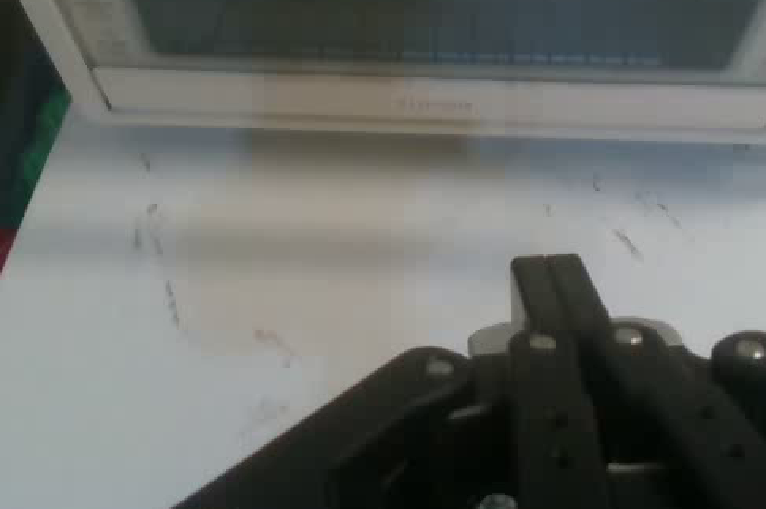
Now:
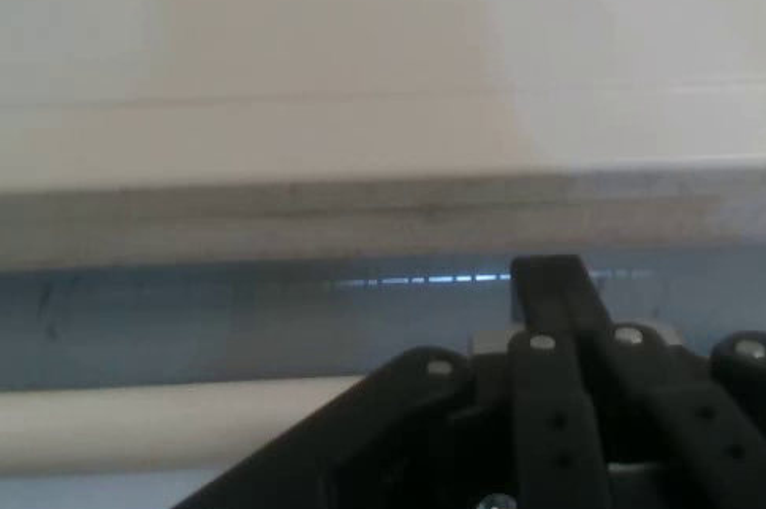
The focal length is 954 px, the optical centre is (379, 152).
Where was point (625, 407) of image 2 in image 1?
on the gripper
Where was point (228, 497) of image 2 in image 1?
on the gripper
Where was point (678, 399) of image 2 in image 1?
on the gripper
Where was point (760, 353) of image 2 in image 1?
on the gripper
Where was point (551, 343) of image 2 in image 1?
on the gripper
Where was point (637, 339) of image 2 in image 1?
on the gripper
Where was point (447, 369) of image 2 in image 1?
on the gripper
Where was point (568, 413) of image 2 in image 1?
on the gripper
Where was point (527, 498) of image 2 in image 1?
on the gripper
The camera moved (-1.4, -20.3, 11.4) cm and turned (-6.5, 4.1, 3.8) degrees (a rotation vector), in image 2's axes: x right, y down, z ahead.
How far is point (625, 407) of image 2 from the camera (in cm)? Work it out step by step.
In image 1: it moves with the camera, so can't triangulate
Depth by eye ~ 12.4 cm
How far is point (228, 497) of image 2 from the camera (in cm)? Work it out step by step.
In image 1: it moves with the camera, so can't triangulate
Depth by eye ~ 10.4 cm
